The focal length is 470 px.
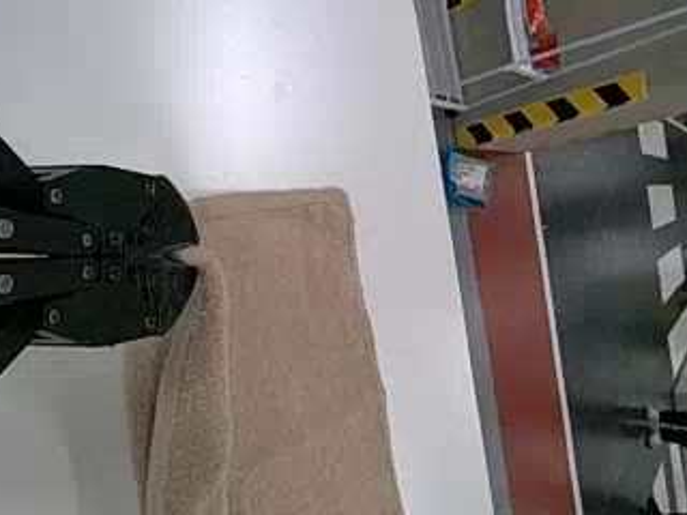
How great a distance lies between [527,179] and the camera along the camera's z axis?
2.837 meters

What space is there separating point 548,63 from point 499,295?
45.57 inches

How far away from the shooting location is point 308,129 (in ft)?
1.398

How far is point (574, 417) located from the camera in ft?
10.013

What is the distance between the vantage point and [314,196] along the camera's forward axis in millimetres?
407

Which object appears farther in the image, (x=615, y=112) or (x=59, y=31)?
(x=615, y=112)

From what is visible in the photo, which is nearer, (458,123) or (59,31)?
(59,31)

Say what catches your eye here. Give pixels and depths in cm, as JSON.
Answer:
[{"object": "towel", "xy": [295, 322], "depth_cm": 37.8}]

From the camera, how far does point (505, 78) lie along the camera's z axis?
1975 mm

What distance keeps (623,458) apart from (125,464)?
14.882 ft

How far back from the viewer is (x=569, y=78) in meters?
1.805

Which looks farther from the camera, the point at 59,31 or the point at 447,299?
the point at 447,299

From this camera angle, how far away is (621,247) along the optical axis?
442.0cm

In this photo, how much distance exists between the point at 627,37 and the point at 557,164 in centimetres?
174.7

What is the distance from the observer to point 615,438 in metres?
3.649

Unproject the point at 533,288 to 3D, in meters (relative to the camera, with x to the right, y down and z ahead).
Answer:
(1.134, 0.186, 2.751)

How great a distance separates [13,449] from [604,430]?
408.9 centimetres

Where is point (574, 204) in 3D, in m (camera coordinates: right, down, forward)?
(1.759, -0.402, 3.498)
